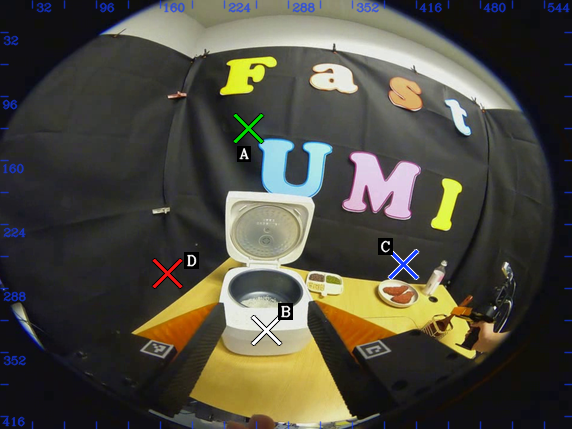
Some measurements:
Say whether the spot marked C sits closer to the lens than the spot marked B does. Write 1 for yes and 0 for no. 0
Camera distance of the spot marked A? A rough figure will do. Roughly 0.79 m
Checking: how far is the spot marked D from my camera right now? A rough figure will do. Roughly 0.90 m
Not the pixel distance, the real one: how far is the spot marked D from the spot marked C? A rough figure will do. Roughly 1.30 m
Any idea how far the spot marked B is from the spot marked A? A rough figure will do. Roughly 0.87 m
